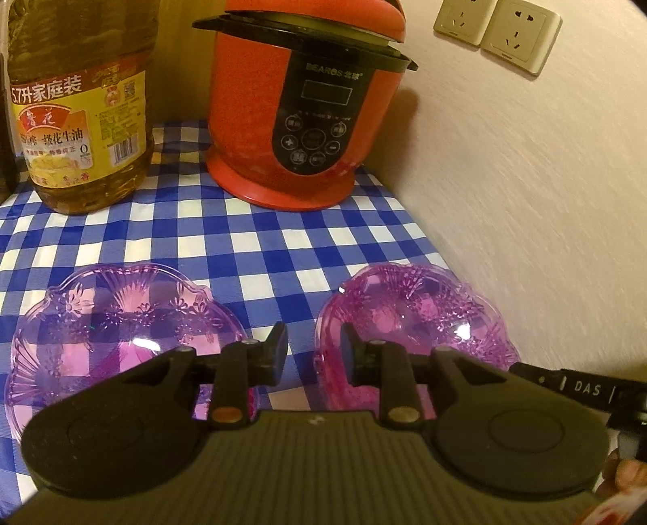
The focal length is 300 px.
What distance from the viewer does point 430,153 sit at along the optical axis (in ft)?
1.205

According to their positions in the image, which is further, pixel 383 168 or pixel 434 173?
pixel 383 168

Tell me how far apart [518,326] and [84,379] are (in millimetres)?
419

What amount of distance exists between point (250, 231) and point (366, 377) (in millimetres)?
242

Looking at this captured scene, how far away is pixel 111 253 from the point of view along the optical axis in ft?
0.797

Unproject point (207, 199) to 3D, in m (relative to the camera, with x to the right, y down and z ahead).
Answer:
(-0.124, -0.065, 0.327)

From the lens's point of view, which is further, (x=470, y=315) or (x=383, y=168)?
(x=383, y=168)

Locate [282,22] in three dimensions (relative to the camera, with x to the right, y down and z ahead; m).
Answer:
(-0.029, -0.204, 0.205)

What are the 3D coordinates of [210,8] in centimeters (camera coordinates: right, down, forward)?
(-14.6, -34.5, 29.4)

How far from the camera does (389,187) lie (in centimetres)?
45.2

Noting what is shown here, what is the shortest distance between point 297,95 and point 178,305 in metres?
0.206

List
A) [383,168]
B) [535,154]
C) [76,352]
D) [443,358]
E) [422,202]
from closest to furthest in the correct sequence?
[443,358], [76,352], [535,154], [422,202], [383,168]

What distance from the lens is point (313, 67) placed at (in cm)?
21.7

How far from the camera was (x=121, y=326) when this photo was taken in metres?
0.202

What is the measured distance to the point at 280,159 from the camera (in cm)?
28.5

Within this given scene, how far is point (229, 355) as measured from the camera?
0.299 ft

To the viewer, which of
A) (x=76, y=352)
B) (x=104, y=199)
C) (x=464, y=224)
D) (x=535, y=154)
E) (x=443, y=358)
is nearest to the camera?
(x=443, y=358)

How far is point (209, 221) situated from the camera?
0.306m

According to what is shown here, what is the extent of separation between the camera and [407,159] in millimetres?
407

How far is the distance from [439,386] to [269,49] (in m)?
0.262

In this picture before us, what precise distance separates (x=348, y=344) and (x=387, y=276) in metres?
0.145

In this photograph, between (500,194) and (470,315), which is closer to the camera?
(470,315)

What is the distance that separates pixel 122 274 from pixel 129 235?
0.052m
